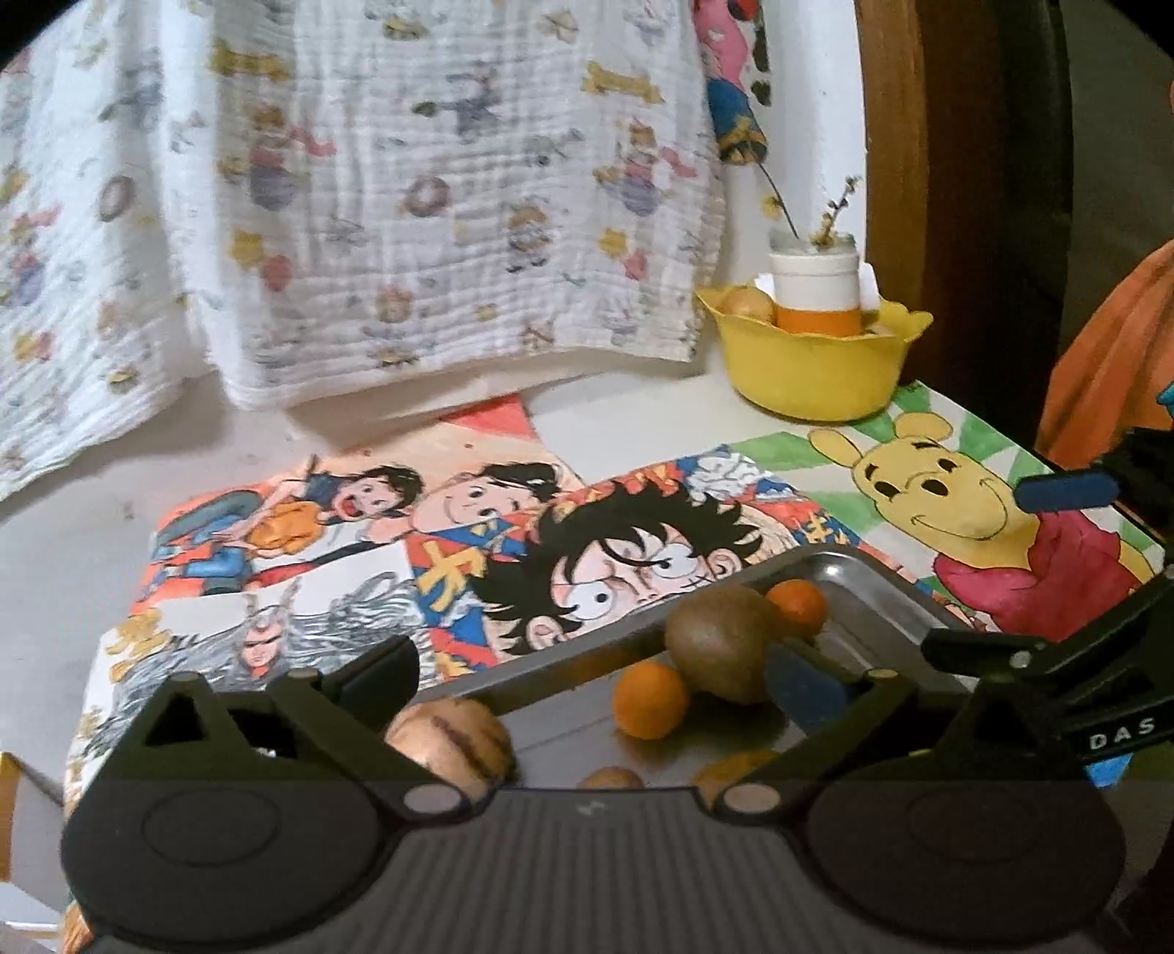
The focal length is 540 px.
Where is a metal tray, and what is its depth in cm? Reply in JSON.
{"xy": [552, 697], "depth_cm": 25.4}
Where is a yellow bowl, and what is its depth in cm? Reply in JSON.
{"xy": [825, 379], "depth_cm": 41.2}
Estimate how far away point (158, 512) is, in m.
0.40
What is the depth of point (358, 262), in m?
0.36
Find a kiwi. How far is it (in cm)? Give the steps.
Pixel: (719, 630)
Opposite edges: (705, 691), (744, 586)
Apparent span = sqrt((744 - 705)**2 + (691 - 586)**2) = 112 px
Real span ~ 4.9 cm
Depth = focal length * real span / apparent span = 540 * 4.9 / 112 = 23.6 cm
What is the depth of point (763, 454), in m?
0.43
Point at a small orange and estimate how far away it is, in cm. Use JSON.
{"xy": [650, 700], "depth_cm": 21.9}
